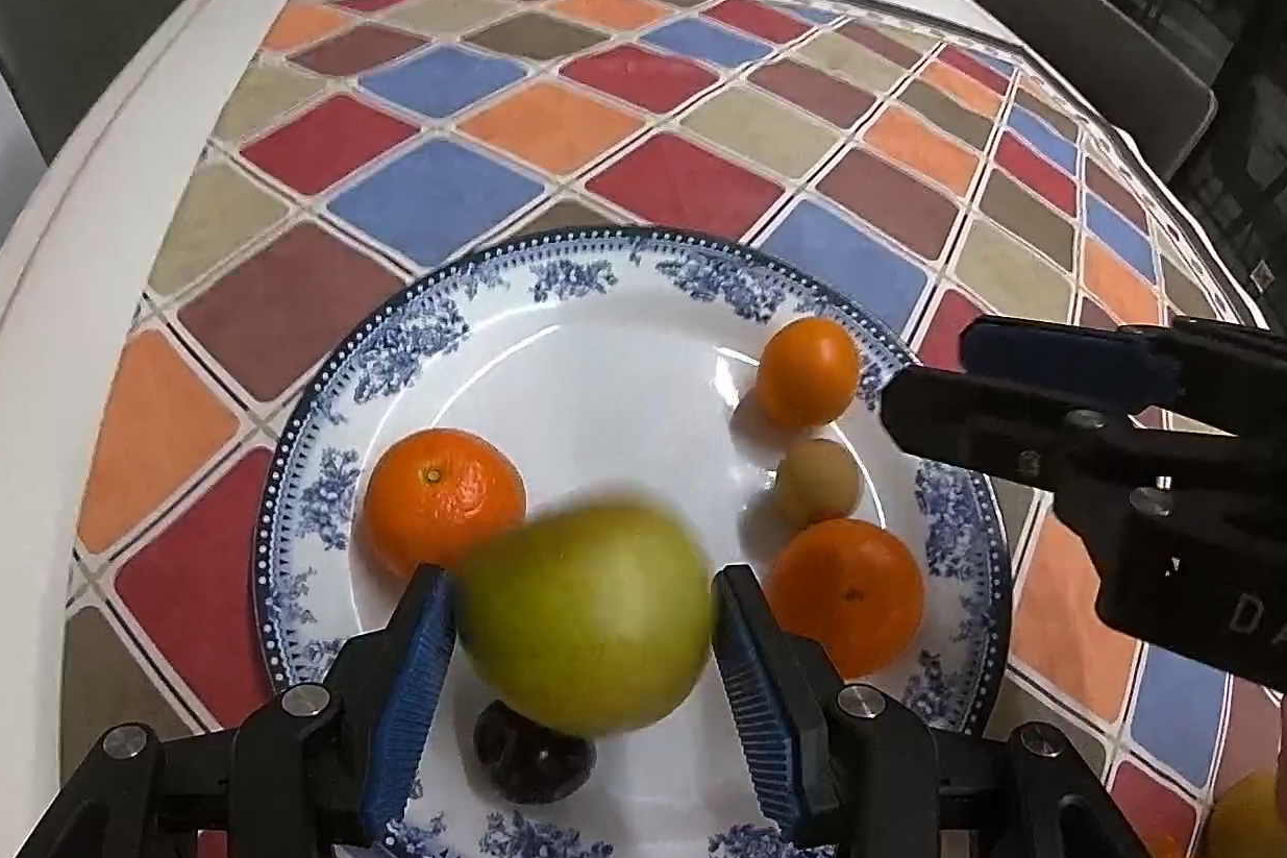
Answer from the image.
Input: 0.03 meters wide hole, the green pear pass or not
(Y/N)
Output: N
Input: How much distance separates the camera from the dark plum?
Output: about 0.120 meters
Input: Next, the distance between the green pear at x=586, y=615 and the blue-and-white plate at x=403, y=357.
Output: about 0.122 meters
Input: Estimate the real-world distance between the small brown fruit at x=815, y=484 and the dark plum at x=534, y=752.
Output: about 0.100 meters
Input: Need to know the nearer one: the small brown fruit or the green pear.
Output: the green pear
